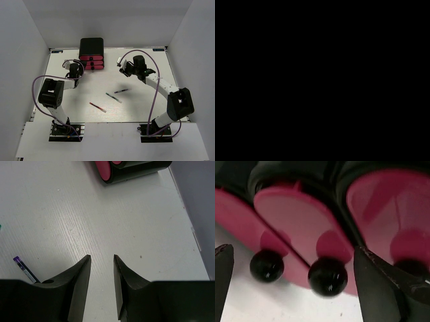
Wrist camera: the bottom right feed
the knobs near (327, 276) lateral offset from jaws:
Right: 2.5 centimetres
